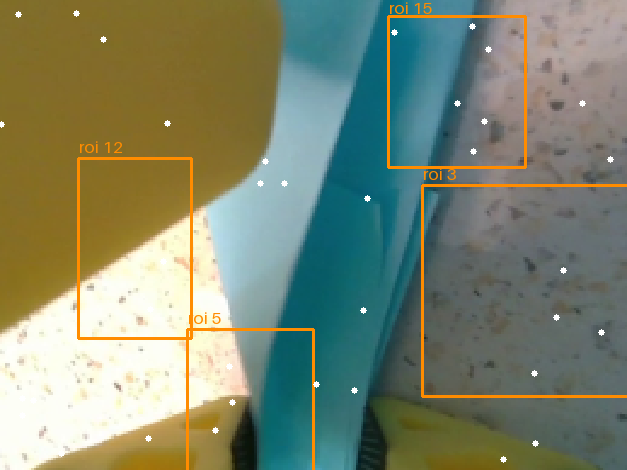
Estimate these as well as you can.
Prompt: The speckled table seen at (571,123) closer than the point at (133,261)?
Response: yes

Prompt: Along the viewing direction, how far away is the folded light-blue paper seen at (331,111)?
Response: about 80 millimetres

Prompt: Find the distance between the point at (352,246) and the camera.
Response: about 84 millimetres

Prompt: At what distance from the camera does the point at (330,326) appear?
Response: about 87 millimetres

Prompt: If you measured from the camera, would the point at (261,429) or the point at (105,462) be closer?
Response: the point at (105,462)

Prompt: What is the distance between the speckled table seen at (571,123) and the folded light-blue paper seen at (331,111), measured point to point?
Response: about 35 millimetres

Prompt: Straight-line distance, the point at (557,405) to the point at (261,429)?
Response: about 51 millimetres

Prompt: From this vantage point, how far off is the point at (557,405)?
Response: about 81 millimetres

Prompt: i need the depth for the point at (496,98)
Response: about 77 millimetres

